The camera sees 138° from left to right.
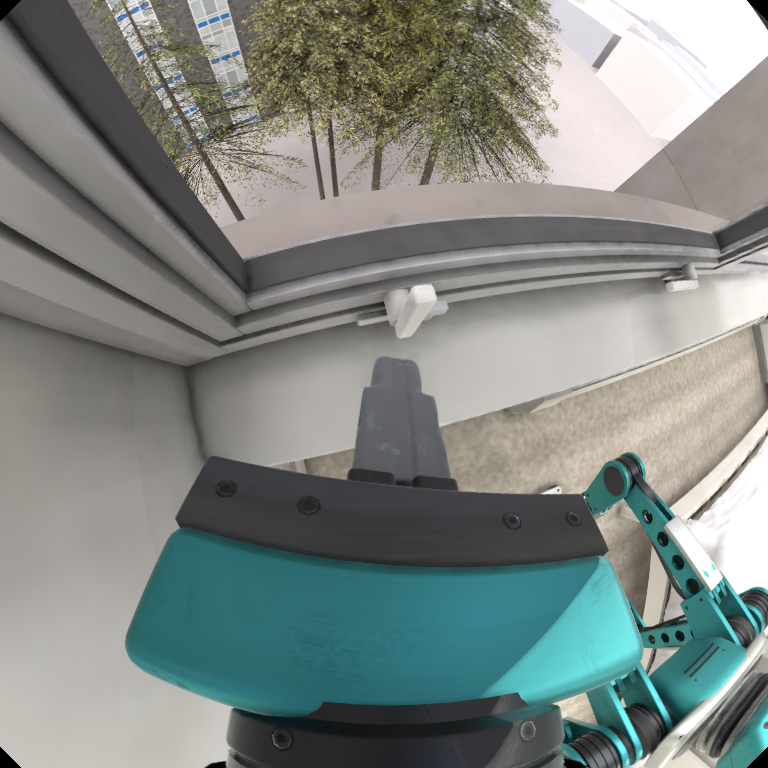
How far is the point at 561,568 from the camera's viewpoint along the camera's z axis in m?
0.050

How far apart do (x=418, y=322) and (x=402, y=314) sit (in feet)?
0.041

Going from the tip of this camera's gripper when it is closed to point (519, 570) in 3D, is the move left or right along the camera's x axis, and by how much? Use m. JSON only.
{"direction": "right", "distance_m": 0.022}

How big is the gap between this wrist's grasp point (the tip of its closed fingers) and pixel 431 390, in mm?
183

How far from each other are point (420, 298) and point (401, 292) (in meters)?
0.081

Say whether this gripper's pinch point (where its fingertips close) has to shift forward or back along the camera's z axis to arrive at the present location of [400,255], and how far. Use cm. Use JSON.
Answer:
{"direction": "forward", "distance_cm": 7.8}

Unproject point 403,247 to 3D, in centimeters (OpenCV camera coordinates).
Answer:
(1.5, -10.6, 23.2)

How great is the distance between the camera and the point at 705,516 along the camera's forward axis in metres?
0.509

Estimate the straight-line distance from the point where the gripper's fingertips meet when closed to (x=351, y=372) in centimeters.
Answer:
17.7

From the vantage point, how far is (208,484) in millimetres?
57

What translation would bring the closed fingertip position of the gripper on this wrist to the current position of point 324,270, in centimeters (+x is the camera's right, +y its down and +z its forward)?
(-4.9, -8.5, 7.3)

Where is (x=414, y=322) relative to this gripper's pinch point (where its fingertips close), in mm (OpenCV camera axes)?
(17, -42, 63)

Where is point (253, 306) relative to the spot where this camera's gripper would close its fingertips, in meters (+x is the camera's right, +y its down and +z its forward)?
(-0.107, -0.061, 0.079)

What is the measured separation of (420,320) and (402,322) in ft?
0.051

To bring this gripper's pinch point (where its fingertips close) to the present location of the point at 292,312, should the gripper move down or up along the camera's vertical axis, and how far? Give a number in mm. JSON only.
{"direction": "up", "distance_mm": 57}

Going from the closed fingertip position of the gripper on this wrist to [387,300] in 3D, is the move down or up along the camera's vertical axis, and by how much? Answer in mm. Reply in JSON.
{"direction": "up", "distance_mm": 68}

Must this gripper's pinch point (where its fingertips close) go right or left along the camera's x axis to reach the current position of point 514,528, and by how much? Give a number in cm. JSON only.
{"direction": "right", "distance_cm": 2.4}

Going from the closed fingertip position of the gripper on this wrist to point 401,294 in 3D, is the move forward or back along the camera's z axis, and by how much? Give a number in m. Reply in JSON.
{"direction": "forward", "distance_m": 0.098}

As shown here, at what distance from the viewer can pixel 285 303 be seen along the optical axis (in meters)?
0.244

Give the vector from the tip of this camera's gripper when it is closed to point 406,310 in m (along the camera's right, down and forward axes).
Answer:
(0.010, -0.047, 0.048)
